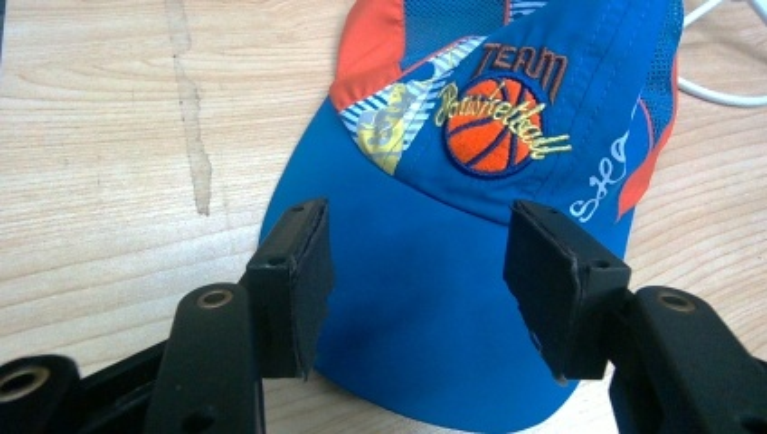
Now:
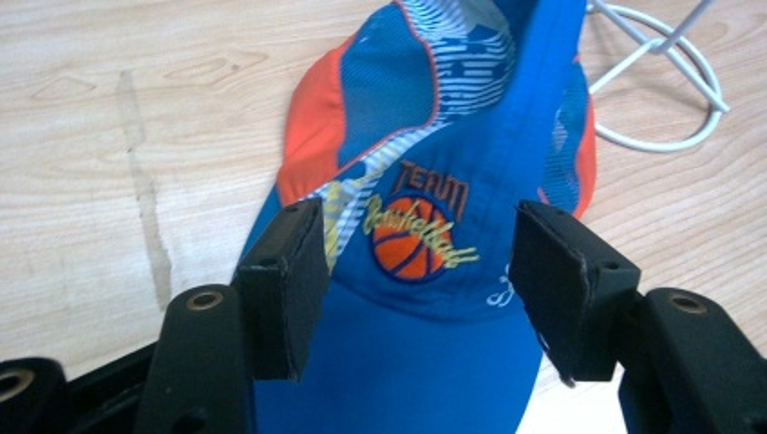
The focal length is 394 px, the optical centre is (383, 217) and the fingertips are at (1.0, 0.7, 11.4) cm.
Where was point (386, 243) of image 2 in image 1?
[462, 132]
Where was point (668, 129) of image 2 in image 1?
[746, 85]
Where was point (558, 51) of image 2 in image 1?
out of view
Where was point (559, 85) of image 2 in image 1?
out of view
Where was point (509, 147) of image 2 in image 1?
[622, 11]
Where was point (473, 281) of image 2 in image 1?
[560, 178]
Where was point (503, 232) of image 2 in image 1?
[604, 118]
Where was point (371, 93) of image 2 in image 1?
[437, 5]
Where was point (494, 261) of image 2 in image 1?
[589, 152]
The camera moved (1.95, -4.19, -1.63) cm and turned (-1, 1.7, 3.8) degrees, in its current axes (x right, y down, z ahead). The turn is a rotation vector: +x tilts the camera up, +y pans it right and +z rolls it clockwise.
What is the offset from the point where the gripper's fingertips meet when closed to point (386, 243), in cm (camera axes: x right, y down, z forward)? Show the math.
Match in image 1: (462, 132)
Lens distortion: small
Without the rotation = (462, 132) rotated by (1, -1.7, -3.8) degrees = (444, 121)
Disparity in y = 121 - 243 = -122 px
Pixels from centre = 121 - 217 = -96 px
Depth = (focal length × move down - pixels from centre × move ahead) / disparity = (394 × (-4.19) - (-96) × (-1.63)) / (-122) = (-1650.86 - 156.48) / (-122) = -1807.34 / (-122) = 14.8 cm
Right of the camera = (x - centre x) × depth / focal length = (386 - 383) × 14.8 / 394 = 0.1 cm
Down from the camera = (y - centre y) × depth / focal length = (243 - 217) × 14.8 / 394 = 1.0 cm
Offset = (right, down, depth) - fingertips = (0.1, 1.0, 14.8) - (1.0, 0.7, 11.4) = (-0.9, 0.3, 3.4) cm
Between the fingers? no
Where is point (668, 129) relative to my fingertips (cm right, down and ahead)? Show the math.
Match in image 1: (746, 85)
Lens distortion: small
Without the rotation = (746, 85) rotated by (1, -1.7, -3.8) degrees = (718, 58)
Disparity in y = 58 - 129 = -71 px
Pixels from centre = 58 - 217 = -159 px
Depth = (focal length × move down - pixels from centre × move ahead) / disparity = (394 × (-4.19) - (-159) × (-1.63)) / (-71) = (-1650.86 - 259.17) / (-71) = -1910.03 / (-71) = 26.9 cm
Right of the camera ≈ 19.7 cm
Down from the camera ≈ -6.1 cm
Offset = (right, down, depth) - fingertips = (19.7, -6.1, 26.9) - (1.0, 0.7, 11.4) = (18.7, -6.8, 15.5) cm
Between the fingers? no
